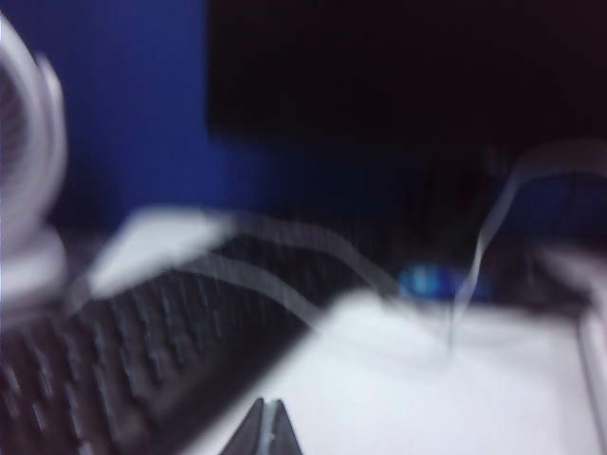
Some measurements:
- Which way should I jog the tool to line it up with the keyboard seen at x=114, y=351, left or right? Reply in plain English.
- The keyboard seen at x=114, y=351 lies to the gripper's left.
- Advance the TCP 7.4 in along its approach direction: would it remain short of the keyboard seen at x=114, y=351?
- no
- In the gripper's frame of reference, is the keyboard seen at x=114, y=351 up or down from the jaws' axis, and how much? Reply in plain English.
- You'd move 5.0 in down.
